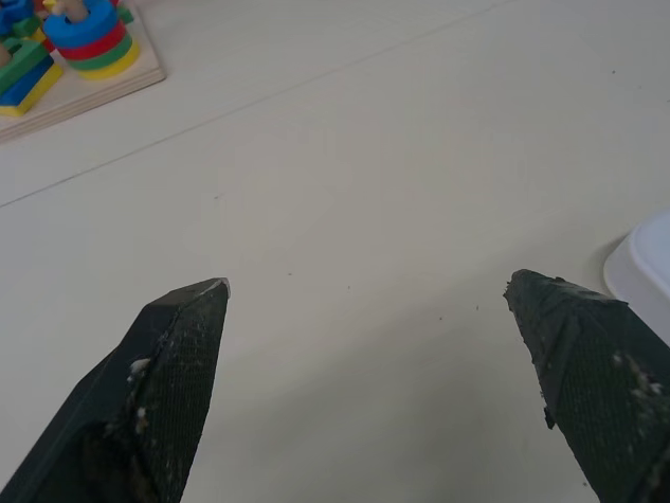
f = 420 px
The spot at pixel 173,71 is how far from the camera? Roughly 33.5 cm.
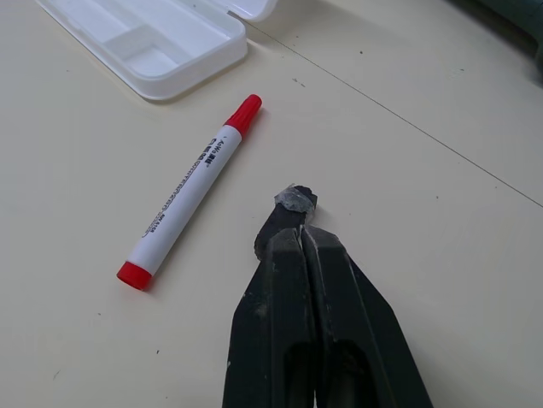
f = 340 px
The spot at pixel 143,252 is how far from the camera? Roughly 14.4 cm.
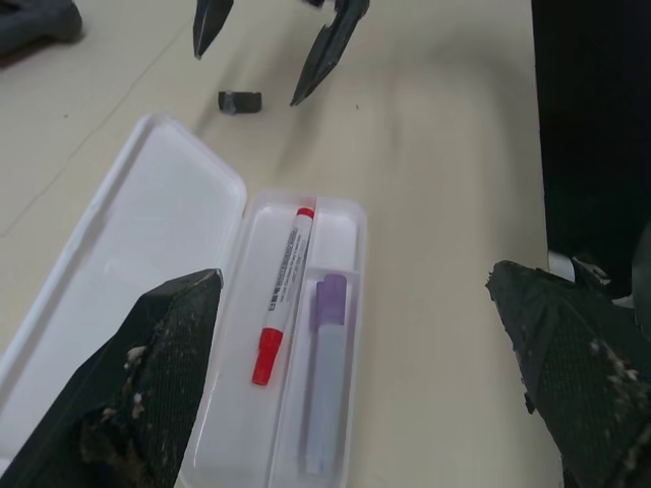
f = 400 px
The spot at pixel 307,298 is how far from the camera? Roughly 27.7 cm.
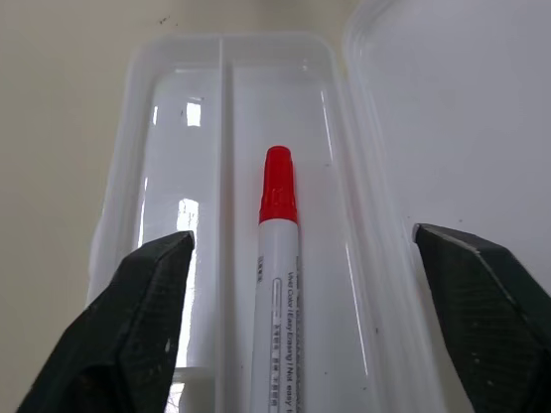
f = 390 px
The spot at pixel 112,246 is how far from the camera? Roughly 14.3 cm.
